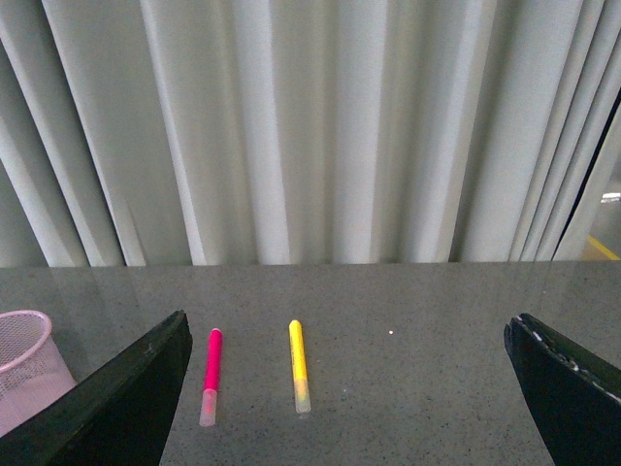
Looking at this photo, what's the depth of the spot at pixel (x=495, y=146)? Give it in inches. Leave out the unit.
22.6
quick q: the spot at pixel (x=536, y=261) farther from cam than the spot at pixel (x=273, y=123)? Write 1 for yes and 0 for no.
1
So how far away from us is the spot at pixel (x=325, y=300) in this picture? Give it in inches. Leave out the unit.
22.7
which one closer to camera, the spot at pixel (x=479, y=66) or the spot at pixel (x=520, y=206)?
spot at pixel (x=479, y=66)
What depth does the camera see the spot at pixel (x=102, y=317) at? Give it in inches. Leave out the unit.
21.8
